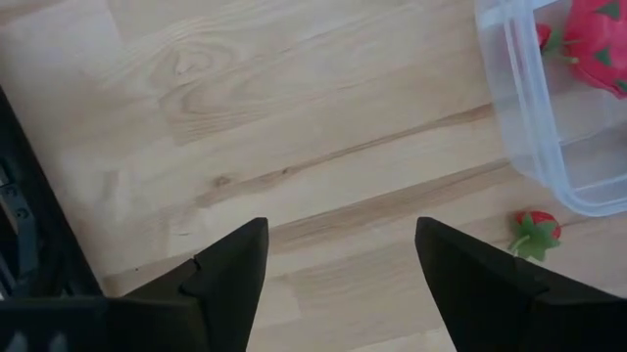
What's the distance from my viewpoint to the surface at (221, 319)? Answer in a sentence. The camera is separated from the surface at (221, 319) by 2.7 in.
Please give distance of the surface at (262, 56) from the surface at (221, 319). Answer in a sentence. As the crow flies, the surface at (262, 56) to the surface at (221, 319) is 9.0 in.
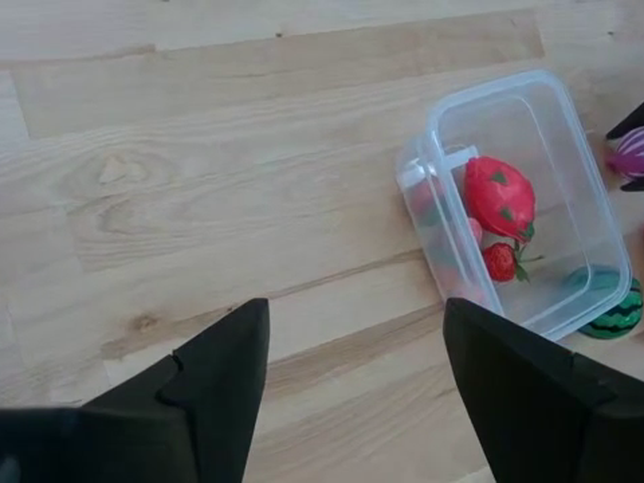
What's the distance from my viewpoint to the surface at (93, 222)? Answer in a sentence. The camera is separated from the surface at (93, 222) by 11.2 in.
Please give distance of the surface at (381, 369) from the surface at (491, 203). Answer in a sentence. As the crow flies, the surface at (381, 369) to the surface at (491, 203) is 6.0 in.
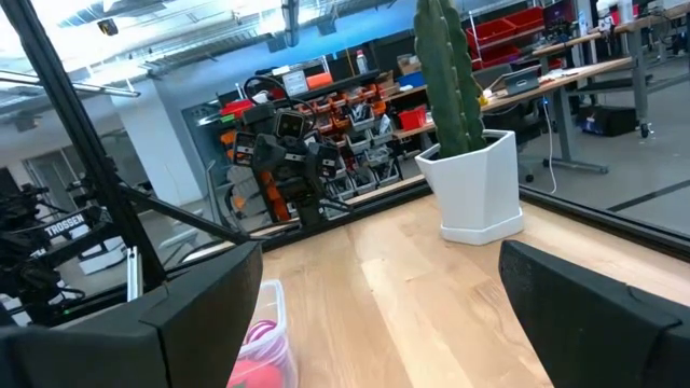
What's the distance from my viewpoint to the surface at (205, 219)? Answer in a sentence. The camera is separated from the surface at (205, 219) by 29.6 in.
Please give distance of the surface at (492, 135) from the surface at (129, 225). Answer in a sentence. As the crow flies, the surface at (492, 135) to the surface at (129, 225) is 27.3 in.
